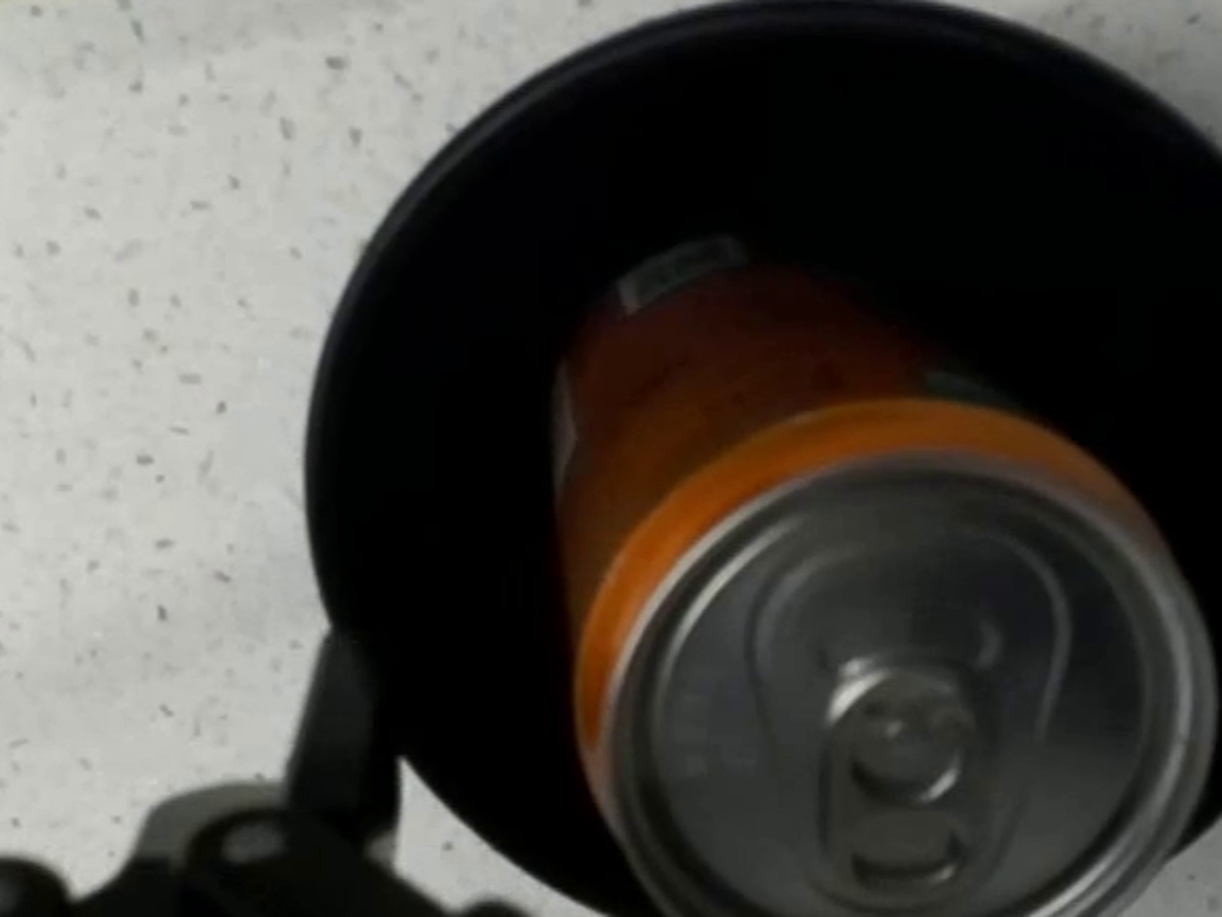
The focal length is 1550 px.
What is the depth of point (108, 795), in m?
0.29
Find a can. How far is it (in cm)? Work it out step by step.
Pixel: (896, 690)
Edge pixels: (660, 905), (1004, 402)
Apparent span = √((1004 - 660)² + (905 - 402)²) = 609 px
Actual span ≈ 5.2 cm
Depth = focal length · actual span / apparent span = 1550 · 5.2 / 609 = 13.2 cm
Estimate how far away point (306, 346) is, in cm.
24.8
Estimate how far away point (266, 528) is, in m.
0.26
